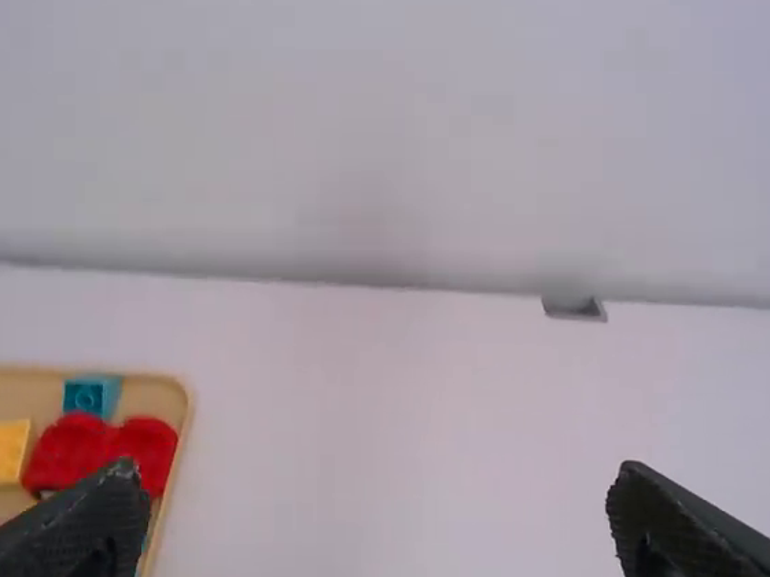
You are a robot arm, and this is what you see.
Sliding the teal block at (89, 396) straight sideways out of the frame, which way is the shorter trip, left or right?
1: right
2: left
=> 2: left
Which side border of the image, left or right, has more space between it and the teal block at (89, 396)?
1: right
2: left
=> 1: right
